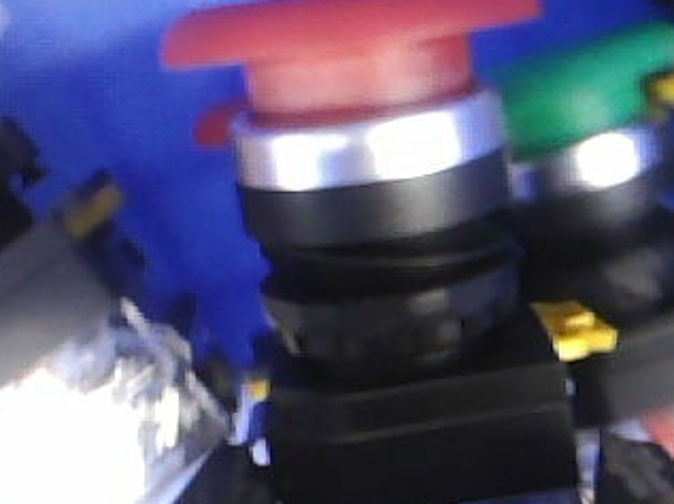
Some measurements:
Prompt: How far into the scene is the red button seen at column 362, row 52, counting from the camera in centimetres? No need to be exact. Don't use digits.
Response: Ten centimetres

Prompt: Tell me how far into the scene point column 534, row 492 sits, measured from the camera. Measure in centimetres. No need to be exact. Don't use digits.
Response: Eleven centimetres

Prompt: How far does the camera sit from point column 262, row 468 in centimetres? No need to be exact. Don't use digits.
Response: Twelve centimetres

